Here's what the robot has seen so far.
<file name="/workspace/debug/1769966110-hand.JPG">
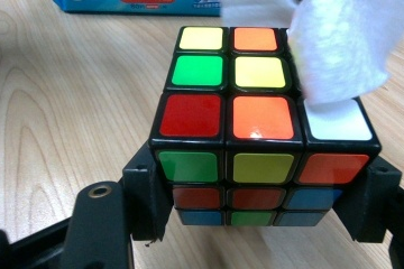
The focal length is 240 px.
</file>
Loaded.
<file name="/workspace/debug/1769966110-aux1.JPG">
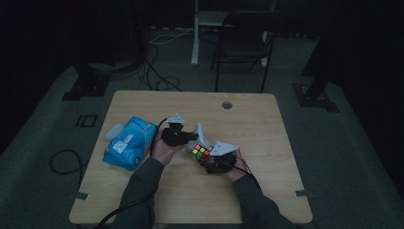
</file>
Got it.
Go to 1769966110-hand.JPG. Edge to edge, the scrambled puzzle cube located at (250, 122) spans 60 mm.
